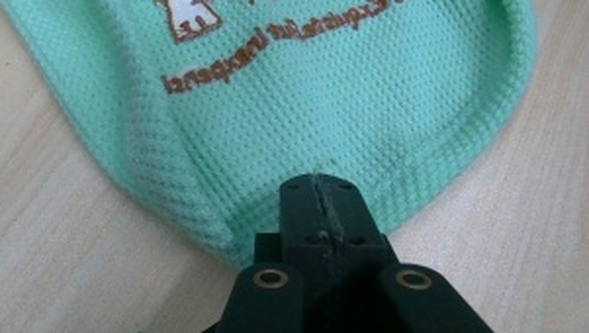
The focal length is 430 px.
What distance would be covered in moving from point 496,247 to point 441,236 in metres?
0.017

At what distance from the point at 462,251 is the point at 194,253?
7.4cm

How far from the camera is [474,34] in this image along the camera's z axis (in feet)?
0.472

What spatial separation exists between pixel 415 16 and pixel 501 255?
0.079 m

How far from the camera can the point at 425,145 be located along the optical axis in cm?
12.7

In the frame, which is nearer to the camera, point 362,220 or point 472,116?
point 362,220

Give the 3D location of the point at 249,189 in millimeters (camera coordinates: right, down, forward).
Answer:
(-11, 5, 100)

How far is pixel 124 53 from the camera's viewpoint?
12.1cm

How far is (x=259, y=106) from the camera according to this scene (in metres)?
0.122

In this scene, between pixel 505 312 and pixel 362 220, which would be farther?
pixel 505 312

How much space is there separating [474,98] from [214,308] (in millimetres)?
100

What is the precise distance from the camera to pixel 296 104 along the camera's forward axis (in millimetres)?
119

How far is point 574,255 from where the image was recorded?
126 millimetres

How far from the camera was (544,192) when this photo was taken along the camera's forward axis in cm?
13.1

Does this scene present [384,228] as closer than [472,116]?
Yes

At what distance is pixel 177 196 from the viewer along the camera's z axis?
0.094m

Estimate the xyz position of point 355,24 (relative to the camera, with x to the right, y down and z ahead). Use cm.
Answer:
(1.9, -4.5, 13.8)

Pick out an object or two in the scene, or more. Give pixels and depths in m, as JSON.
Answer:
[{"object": "bib", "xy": [304, 67], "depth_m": 0.129}]
